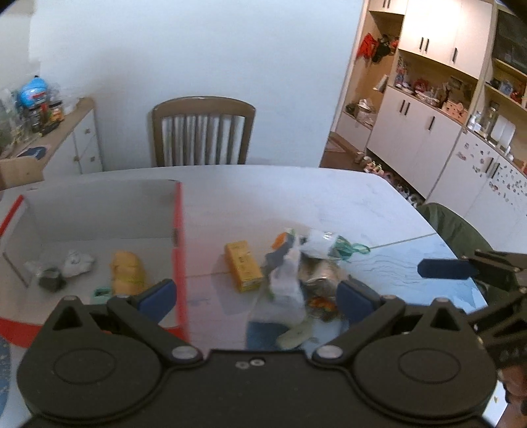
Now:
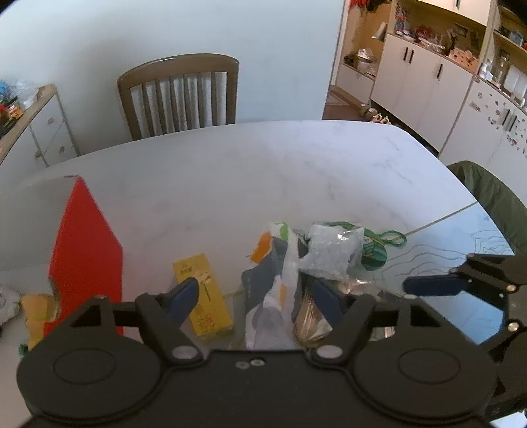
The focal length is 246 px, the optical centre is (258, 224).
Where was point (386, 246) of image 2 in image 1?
[356, 253]
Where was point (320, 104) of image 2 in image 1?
[319, 151]
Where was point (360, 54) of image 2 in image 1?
[360, 104]
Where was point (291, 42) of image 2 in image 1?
[300, 94]
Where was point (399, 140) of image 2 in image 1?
[377, 185]
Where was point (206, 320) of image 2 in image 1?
[247, 274]
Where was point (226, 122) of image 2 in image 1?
[239, 160]
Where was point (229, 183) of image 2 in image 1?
[254, 205]
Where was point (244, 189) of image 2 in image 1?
[265, 210]
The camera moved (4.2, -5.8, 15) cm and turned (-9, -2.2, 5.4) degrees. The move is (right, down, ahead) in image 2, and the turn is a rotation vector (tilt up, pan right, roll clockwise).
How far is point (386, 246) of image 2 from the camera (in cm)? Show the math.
Same point in image 1: (356, 253)
Lens distortion: too large to triangulate
Depth ≈ 26.7 cm
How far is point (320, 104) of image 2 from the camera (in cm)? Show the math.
Same point in image 1: (319, 151)
Lens distortion: too large to triangulate
Depth ≈ 117.2 cm
